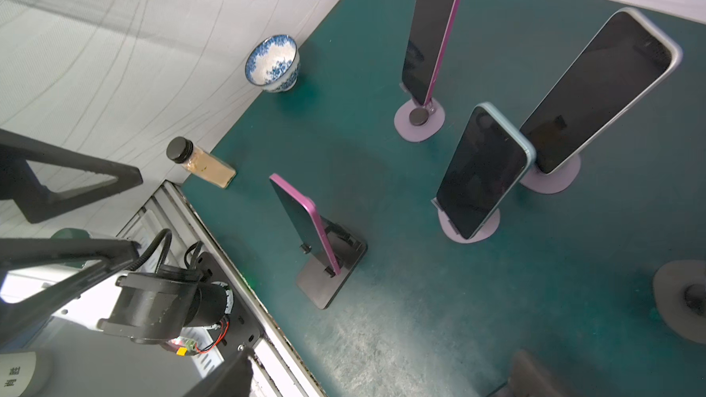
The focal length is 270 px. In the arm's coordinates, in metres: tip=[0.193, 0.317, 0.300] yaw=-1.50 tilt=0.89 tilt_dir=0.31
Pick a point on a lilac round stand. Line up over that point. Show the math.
Lilac round stand: at (551, 184)
Where the gripper would land: (439, 342)
Offset right in the picture ≈ 0.169 m
Offset up in the picture ≈ 0.190 m
Picture right, in the arm's axes = (cos(yaw), sin(yaw)) = (cos(-1.50), sin(-1.50)) = (0.071, -0.997)
Picture up, in the arm's axes = (-sin(yaw), cos(yaw)) = (0.997, 0.071)
Move = offset right × picture right + offset up × picture up = 0.169 × (0.071, -0.997) + 0.190 × (0.997, 0.071) = (0.201, -0.155) m
New position = tip + move = (0.193, 0.317) + (0.201, -0.155) = (0.394, 0.162) m
Length of the move = √(0.201² + (-0.155)²) = 0.254 m
Already lined up (within 0.02 m)? 0.254 ≥ 0.02, so no
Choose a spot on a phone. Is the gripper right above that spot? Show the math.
Phone: at (630, 55)
Where the gripper would land: (439, 342)
Offset right in the picture ≈ 0.195 m
Offset up in the picture ≈ 0.221 m
Picture right, in the arm's axes = (cos(yaw), sin(yaw)) = (cos(-1.50), sin(-1.50)) = (0.071, -0.997)
Picture up, in the arm's axes = (-sin(yaw), cos(yaw)) = (0.997, 0.071)
Move = offset right × picture right + offset up × picture up = 0.195 × (0.071, -0.997) + 0.221 × (0.997, 0.071) = (0.234, -0.179) m
New position = tip + move = (0.193, 0.317) + (0.234, -0.179) = (0.427, 0.138) m
Length of the move = √(0.234² + (-0.179)²) = 0.295 m
Lined up (within 0.02 m)? 0.295 ≥ 0.02, so no
